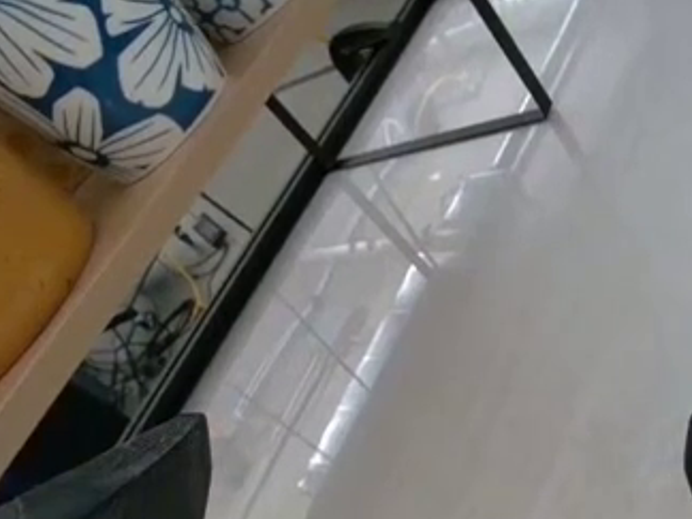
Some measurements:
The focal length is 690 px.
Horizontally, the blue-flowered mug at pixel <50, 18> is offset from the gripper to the left.
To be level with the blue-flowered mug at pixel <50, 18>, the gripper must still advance 0.143 m.
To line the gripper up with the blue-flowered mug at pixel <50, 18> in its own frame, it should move 0.118 m to the left and 0.075 m up.
